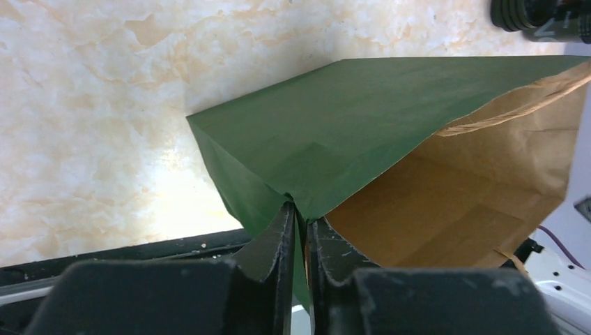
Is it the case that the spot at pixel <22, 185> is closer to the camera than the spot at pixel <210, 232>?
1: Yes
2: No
1

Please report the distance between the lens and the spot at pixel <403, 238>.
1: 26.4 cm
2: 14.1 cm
1

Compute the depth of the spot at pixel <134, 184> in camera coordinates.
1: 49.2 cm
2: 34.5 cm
2

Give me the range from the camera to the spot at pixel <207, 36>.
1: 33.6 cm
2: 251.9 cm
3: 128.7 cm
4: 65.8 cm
1

